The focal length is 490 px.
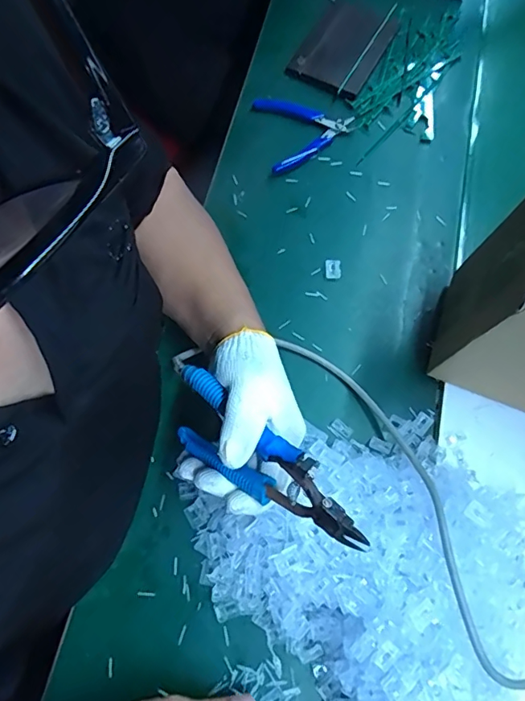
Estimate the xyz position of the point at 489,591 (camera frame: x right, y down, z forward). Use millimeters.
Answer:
(185, 196, 403)

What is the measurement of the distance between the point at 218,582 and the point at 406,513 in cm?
17.8

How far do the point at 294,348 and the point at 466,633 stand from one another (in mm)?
285

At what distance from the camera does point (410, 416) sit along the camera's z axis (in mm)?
492

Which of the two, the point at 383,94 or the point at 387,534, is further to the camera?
the point at 383,94

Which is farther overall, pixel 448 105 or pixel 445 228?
pixel 448 105

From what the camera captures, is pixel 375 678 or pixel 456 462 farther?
pixel 456 462

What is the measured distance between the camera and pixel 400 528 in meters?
0.41

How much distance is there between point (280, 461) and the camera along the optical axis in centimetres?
36.4

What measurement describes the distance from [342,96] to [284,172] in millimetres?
127

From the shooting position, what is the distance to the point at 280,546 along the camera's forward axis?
0.43 meters

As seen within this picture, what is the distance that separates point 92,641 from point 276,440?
251 mm

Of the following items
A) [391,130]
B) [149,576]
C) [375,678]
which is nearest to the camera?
[375,678]

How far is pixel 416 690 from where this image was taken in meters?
0.38

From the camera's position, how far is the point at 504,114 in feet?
3.05

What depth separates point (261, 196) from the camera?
56.7 cm

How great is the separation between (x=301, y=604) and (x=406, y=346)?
0.890 feet

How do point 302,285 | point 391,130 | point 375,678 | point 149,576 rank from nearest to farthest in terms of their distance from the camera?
point 375,678
point 149,576
point 302,285
point 391,130

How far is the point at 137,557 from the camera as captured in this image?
1.487 ft

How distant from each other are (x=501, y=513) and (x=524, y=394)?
11.7 cm

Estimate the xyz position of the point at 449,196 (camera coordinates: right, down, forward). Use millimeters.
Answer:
(224, -185, 585)

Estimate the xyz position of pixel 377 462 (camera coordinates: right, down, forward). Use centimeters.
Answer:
(10.7, 10.3, 45.7)

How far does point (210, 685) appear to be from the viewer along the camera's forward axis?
42.5cm
